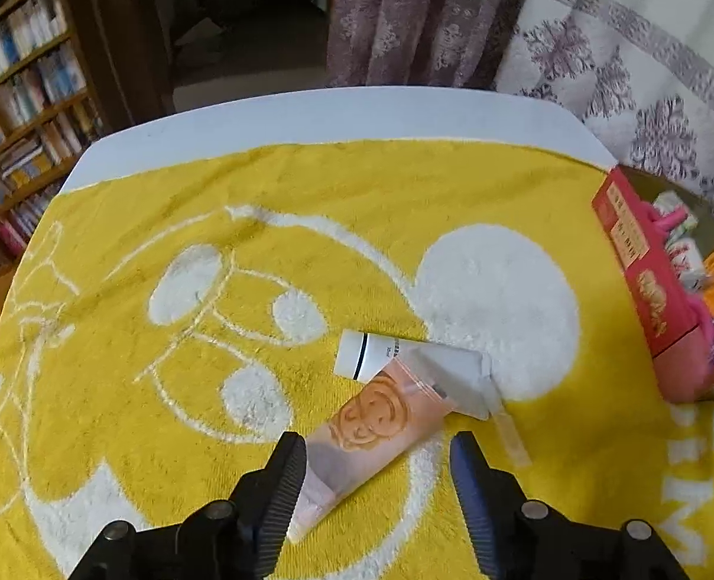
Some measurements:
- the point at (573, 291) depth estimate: 10.3 inches
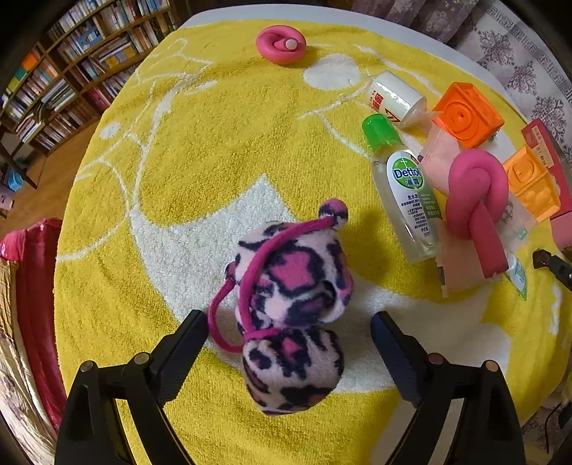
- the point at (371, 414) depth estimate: 4.2 inches
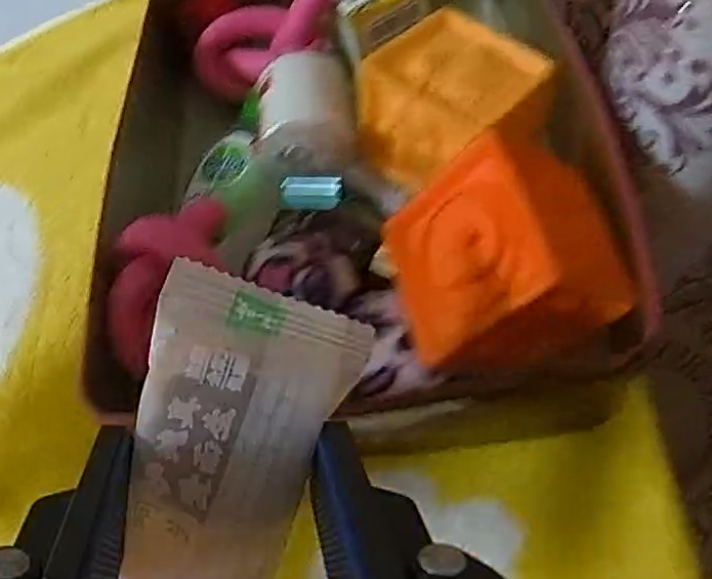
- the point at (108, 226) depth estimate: 8.3 inches
